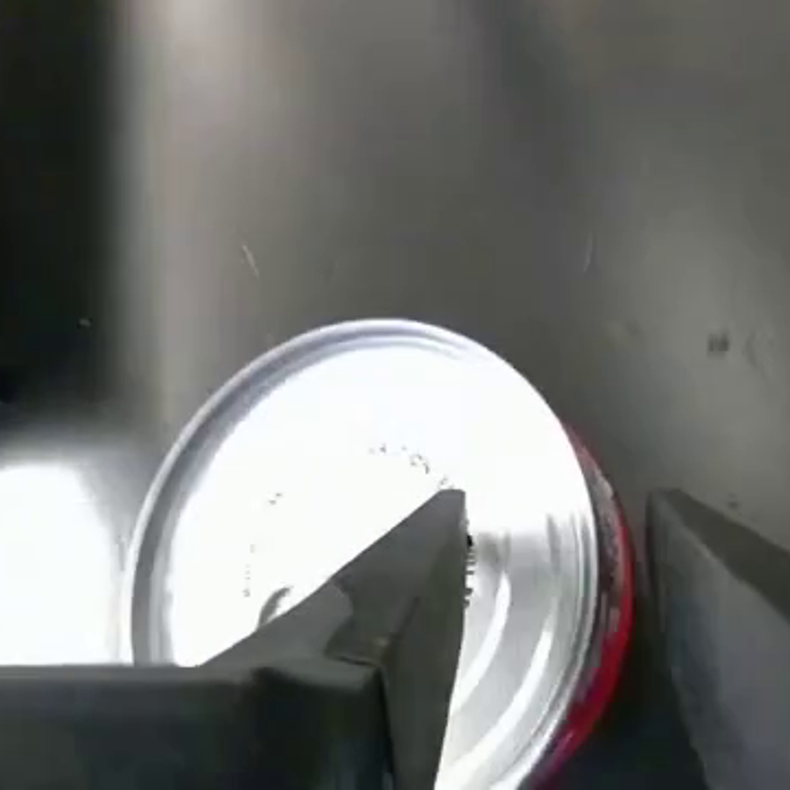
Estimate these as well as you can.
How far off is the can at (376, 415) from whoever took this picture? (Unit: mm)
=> 127 mm
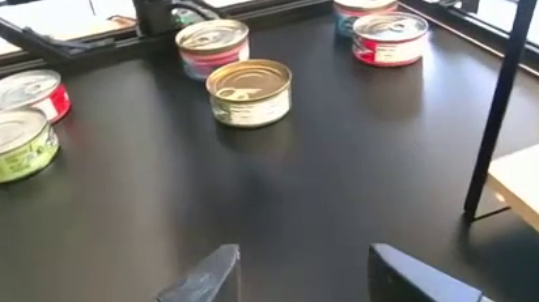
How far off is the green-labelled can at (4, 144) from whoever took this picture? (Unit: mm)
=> 379 mm
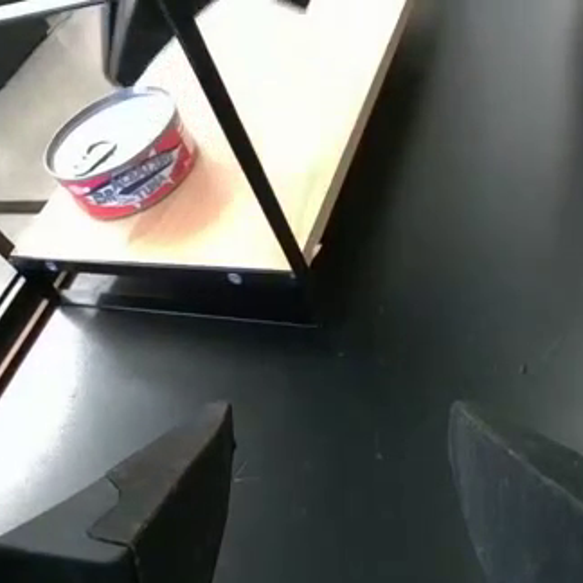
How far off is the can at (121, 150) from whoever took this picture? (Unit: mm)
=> 326 mm
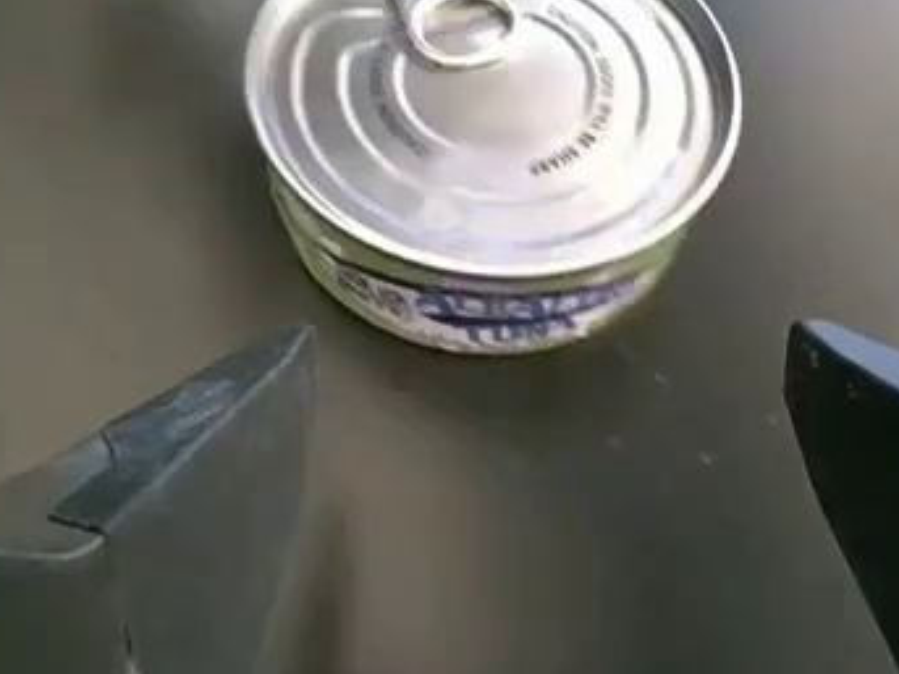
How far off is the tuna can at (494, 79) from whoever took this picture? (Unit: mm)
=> 138 mm
